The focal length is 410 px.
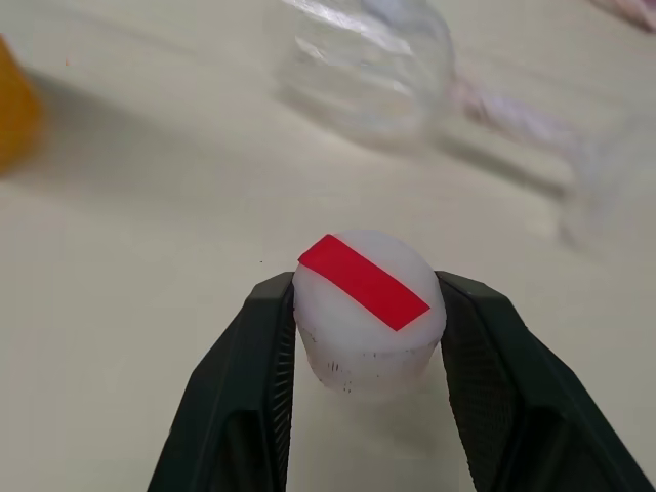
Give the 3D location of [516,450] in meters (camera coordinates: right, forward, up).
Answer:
(0.030, 0.062, -0.031)

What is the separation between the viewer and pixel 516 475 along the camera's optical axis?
0.06 m

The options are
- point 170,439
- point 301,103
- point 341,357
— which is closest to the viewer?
point 170,439

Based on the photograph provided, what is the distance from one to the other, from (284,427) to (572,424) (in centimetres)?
4.4

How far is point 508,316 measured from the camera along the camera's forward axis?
2.81 inches

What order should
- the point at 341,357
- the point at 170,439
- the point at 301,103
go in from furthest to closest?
the point at 301,103
the point at 341,357
the point at 170,439

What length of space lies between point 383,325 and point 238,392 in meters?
0.03

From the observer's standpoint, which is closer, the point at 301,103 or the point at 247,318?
the point at 247,318

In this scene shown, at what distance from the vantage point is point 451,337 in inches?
3.20

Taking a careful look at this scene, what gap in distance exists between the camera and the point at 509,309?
73mm

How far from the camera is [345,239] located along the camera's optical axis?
0.307ft

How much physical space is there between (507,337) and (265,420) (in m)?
0.04

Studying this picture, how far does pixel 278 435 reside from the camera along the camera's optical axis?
0.07 m

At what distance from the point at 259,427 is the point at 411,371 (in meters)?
0.04

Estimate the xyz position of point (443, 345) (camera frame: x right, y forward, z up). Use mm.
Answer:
(27, 88, -22)

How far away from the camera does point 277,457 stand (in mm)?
65

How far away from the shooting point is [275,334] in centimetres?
6.8

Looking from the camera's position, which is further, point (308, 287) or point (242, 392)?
point (308, 287)

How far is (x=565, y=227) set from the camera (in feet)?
0.68

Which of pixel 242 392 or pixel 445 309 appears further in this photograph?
pixel 445 309

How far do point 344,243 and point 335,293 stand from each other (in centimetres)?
1.4

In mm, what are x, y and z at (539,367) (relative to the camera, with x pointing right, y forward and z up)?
(35, 63, -19)

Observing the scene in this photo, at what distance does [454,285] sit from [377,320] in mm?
18
